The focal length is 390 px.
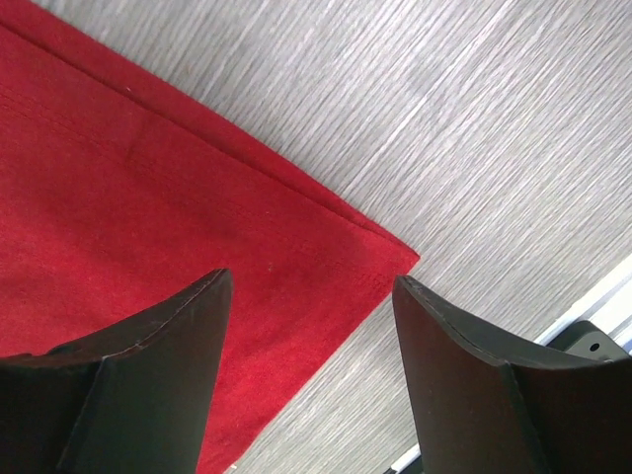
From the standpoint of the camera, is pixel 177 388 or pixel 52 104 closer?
pixel 177 388

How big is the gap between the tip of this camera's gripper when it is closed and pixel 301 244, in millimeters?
27

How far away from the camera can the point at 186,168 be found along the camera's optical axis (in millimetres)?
150

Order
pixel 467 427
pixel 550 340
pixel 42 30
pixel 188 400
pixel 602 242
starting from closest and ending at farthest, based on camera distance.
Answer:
pixel 467 427 → pixel 188 400 → pixel 42 30 → pixel 602 242 → pixel 550 340

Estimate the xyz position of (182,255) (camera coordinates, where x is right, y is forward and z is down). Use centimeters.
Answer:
(-5.8, 16.6, 0.8)

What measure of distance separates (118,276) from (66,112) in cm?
6.8

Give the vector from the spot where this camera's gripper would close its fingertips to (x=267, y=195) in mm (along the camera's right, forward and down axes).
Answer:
(-18, 11, -35)

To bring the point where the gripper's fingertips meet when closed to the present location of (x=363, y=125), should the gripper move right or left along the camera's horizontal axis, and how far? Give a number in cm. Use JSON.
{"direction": "right", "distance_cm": 2.2}

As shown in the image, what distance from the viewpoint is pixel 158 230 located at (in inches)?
6.27

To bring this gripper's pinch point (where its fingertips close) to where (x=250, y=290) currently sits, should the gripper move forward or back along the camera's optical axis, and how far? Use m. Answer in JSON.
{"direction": "forward", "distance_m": 0.029}

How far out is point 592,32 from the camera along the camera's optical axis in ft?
0.51

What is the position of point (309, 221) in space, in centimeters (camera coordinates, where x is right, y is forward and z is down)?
(-0.3, 16.7, -0.6)

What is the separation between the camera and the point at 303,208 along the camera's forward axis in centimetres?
16.4

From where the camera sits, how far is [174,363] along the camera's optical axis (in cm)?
9.1

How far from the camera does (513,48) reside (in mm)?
152

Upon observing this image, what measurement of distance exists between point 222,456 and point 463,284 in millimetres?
167

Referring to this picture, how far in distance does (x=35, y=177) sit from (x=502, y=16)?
0.612 feet

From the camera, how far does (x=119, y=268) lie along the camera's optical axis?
0.16 metres

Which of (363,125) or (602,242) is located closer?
(363,125)

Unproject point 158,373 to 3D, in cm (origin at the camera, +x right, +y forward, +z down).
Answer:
(-3.4, 8.2, 2.9)

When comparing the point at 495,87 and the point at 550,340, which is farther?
the point at 550,340

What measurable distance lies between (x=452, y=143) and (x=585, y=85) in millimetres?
62

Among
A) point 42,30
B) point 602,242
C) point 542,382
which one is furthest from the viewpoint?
point 602,242

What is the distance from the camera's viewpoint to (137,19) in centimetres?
12.8

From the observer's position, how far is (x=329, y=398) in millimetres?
219

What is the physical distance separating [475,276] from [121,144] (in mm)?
172

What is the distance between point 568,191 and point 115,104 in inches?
7.90
